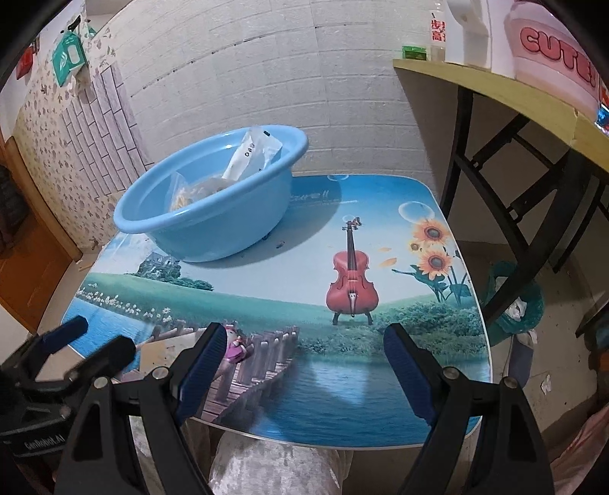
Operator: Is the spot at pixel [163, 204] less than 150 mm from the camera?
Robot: No
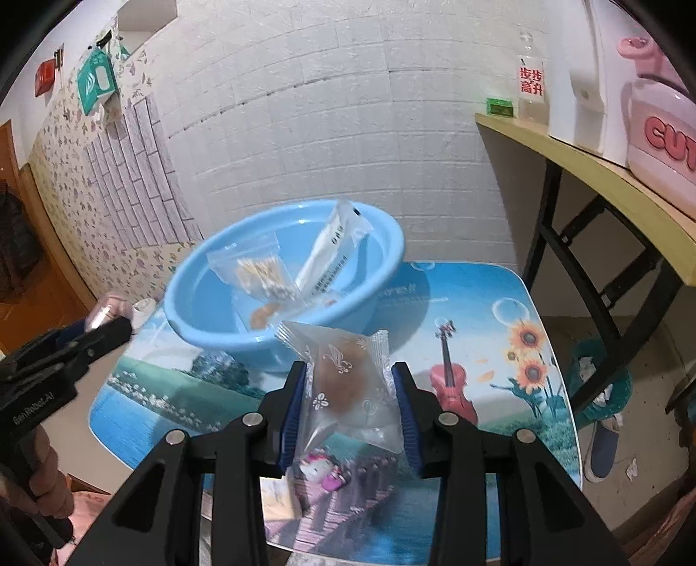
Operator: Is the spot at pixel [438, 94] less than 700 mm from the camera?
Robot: Yes
